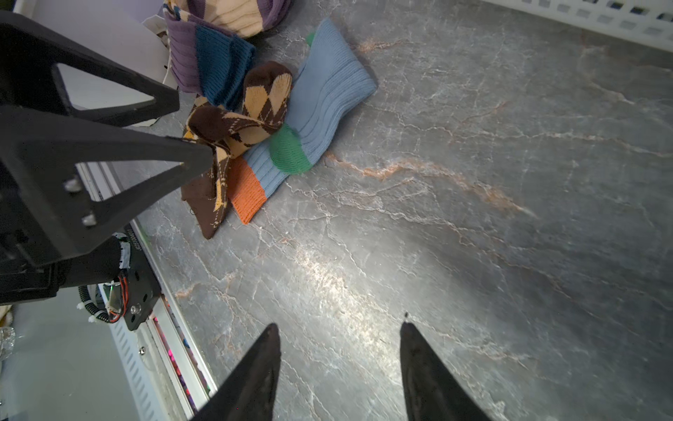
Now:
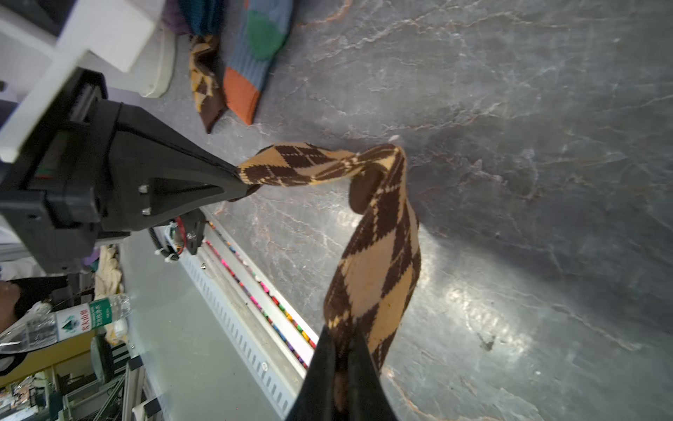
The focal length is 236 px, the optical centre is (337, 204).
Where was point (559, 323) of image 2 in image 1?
out of view
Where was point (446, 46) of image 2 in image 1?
[484, 271]
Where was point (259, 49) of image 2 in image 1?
[282, 160]
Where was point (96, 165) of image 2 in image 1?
moved
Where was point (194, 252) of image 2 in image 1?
[133, 327]
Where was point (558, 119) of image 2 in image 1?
[585, 404]
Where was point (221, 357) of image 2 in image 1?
out of view
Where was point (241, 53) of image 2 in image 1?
[258, 148]
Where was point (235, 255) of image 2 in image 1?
[187, 351]
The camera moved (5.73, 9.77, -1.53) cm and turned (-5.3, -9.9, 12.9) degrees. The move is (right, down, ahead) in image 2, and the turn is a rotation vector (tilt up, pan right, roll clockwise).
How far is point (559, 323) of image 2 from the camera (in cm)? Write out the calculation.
Same point in image 1: out of view, so can't triangulate
Depth ≈ 13.0 cm
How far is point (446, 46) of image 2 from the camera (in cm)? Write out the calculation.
Same point in image 1: (484, 271)
Lens distortion: small, but non-square pixels can throw off triangulation
Depth ≈ 15.3 cm
